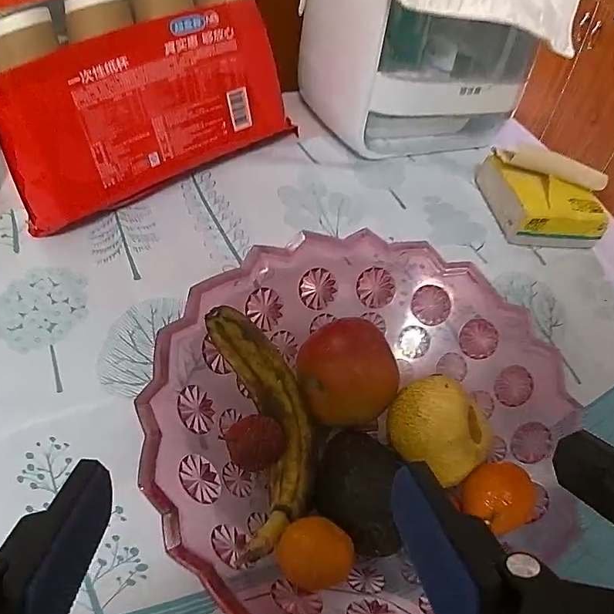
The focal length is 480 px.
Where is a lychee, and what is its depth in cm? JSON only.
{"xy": [250, 445], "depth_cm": 26.2}
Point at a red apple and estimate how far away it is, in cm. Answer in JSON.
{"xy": [346, 372], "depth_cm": 27.6}
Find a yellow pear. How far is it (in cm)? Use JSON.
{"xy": [435, 430], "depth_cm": 24.7}
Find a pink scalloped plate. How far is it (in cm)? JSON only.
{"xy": [412, 279], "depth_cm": 32.7}
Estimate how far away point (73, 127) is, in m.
0.34
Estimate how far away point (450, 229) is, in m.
0.43
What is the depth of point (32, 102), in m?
0.31
